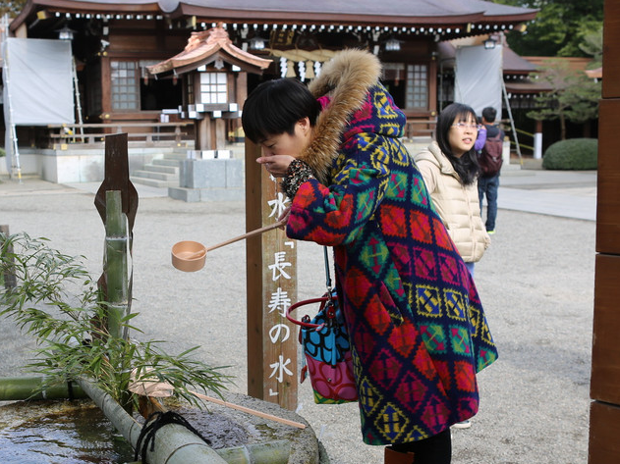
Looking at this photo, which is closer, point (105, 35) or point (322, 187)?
point (322, 187)

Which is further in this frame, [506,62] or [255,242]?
[506,62]

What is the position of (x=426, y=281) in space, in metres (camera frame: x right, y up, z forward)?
(0.32, -0.14, 2.25)

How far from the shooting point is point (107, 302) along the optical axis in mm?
2265

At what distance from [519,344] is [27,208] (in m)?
10.1

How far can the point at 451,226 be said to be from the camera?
4197mm

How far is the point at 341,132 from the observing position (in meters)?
2.17

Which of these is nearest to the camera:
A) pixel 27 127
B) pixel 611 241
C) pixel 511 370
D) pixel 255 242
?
pixel 611 241

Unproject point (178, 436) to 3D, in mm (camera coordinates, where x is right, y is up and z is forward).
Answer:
(-279, -434, 1675)

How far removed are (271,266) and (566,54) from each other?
29446 mm

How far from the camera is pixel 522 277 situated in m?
8.27

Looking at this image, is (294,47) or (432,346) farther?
(294,47)

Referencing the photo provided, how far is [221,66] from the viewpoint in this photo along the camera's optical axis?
16.6 m

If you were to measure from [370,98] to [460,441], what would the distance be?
8.13 feet

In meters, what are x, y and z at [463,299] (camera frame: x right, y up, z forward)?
(0.43, -0.19, 2.34)

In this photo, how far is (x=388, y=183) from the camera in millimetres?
2214

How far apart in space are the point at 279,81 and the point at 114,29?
18.7 meters

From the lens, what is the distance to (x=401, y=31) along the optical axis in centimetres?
2157

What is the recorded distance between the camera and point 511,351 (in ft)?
18.8

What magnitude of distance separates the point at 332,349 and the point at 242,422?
349 millimetres

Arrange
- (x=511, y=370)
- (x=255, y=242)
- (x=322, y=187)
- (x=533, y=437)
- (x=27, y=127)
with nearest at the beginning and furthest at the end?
(x=322, y=187), (x=255, y=242), (x=533, y=437), (x=511, y=370), (x=27, y=127)

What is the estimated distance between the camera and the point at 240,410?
2.43 metres

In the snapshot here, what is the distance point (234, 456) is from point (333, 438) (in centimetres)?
253
